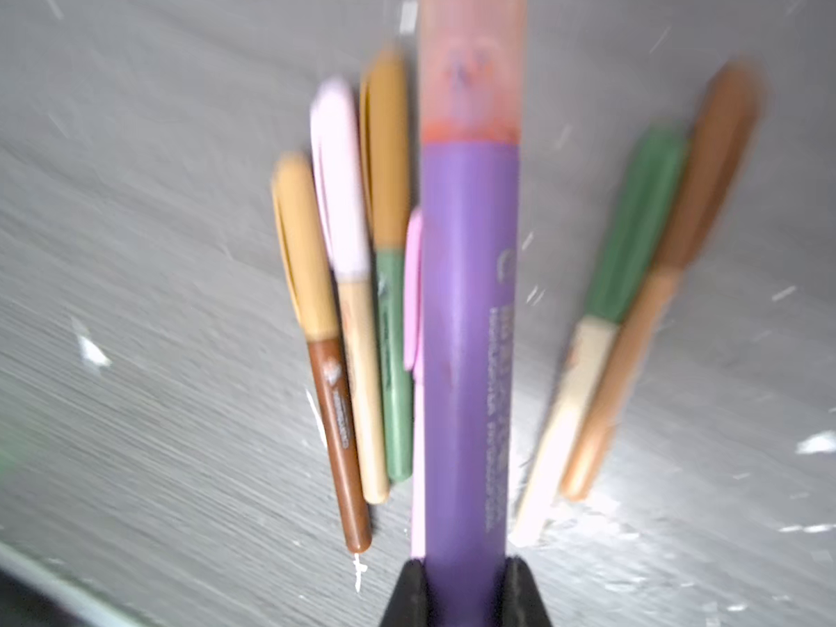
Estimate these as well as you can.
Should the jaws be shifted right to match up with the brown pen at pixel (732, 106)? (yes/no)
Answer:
Yes
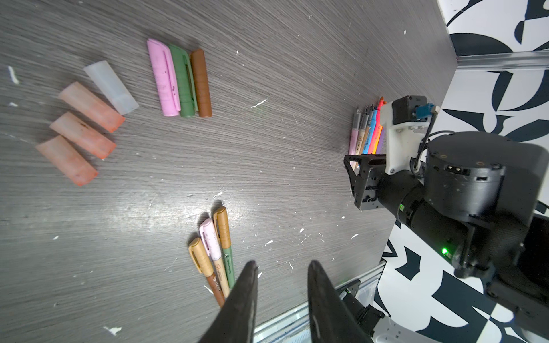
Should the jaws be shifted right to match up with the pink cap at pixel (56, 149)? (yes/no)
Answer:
No
